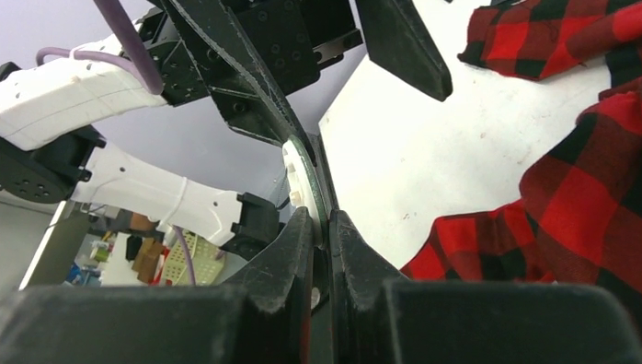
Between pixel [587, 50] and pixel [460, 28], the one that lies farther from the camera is pixel [460, 28].
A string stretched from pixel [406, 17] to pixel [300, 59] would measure 67mm.
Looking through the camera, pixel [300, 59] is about 215mm away.
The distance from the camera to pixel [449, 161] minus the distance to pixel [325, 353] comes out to -73mm.
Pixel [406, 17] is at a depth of 168mm.
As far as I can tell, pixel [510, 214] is 340mm from the camera.
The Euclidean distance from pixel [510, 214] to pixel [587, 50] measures 147mm.
